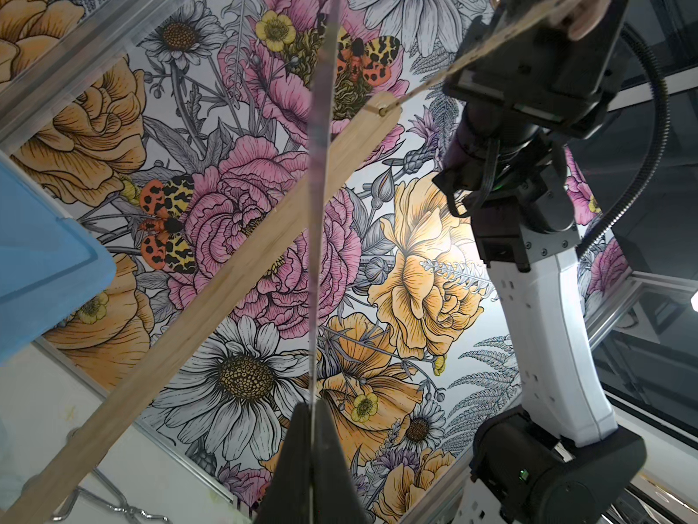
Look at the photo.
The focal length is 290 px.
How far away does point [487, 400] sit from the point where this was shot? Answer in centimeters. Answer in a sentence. Point [487, 400] appears at a camera distance of 74.4 centimeters.
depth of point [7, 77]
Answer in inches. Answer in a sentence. Point [7, 77] lies at roughly 13.0 inches from the camera.
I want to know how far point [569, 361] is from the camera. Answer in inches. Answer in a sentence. Point [569, 361] has a depth from the camera of 11.7 inches.
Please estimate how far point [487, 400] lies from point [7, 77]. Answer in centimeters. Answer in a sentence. The segment joining point [487, 400] and point [7, 77] has a length of 102.5 centimeters.
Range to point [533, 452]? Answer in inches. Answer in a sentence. Point [533, 452] appears at a camera distance of 12.0 inches.
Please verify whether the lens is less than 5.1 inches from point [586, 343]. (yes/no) no
